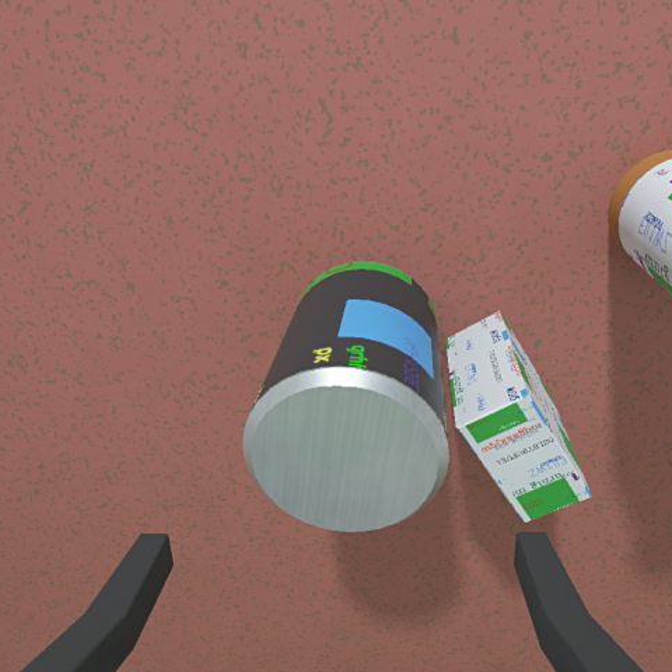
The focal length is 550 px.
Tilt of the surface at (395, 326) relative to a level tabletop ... 90°
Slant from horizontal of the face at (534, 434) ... 0°
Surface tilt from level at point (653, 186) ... 90°
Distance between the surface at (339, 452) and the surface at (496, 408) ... 6.7 cm
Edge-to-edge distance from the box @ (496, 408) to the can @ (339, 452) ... 0.6 cm
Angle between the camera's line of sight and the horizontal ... 61°
